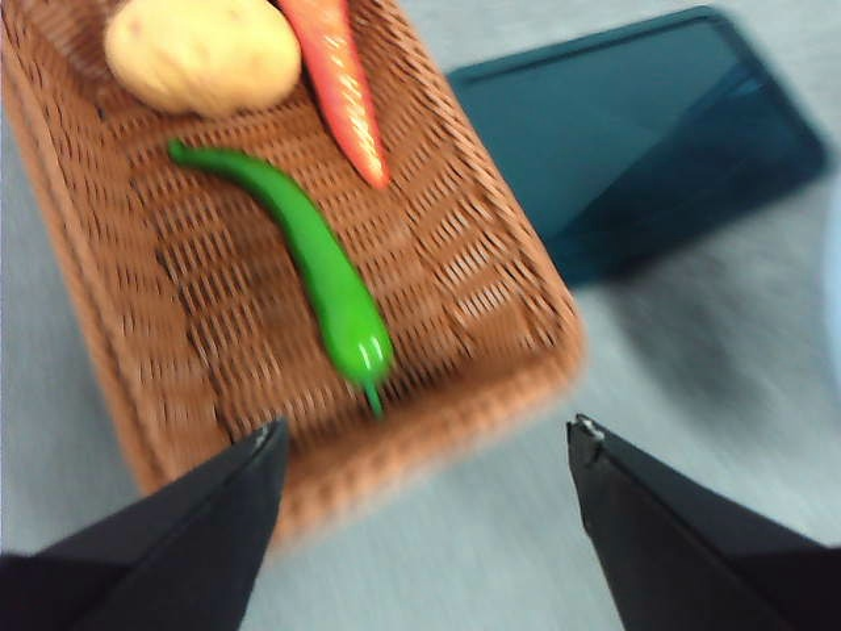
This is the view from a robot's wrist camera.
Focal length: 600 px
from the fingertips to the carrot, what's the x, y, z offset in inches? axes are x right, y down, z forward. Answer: -1.9, -6.1, 7.3
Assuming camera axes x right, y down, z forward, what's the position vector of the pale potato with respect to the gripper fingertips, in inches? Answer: -4.2, -6.0, 6.1
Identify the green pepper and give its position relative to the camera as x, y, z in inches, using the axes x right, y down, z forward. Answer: -2.0, -0.9, 11.3
